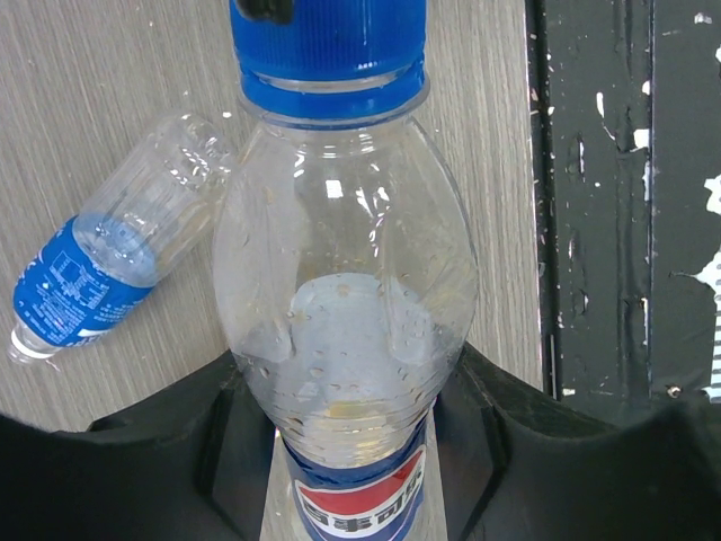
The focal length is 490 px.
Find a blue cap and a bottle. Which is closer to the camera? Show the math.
Blue cap: pixel (349, 40), depth ≈ 6.7 cm
Bottle: pixel (124, 241), depth ≈ 28.7 cm
Comparison: 6.7 < 28.7
Closer to the camera: blue cap
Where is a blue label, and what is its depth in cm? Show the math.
Pixel: (74, 301)
Opposite edges: (36, 258), (112, 327)
Size in the image = √((112 - 36)² + (327 - 258)²) = 103 px
Real size ≈ 6.1 cm
Distance = focal length × real size / size in the image = 490 × 6.1 / 103 = 29.0 cm
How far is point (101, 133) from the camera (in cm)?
32.3
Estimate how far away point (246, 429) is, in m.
0.098
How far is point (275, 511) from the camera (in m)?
0.401
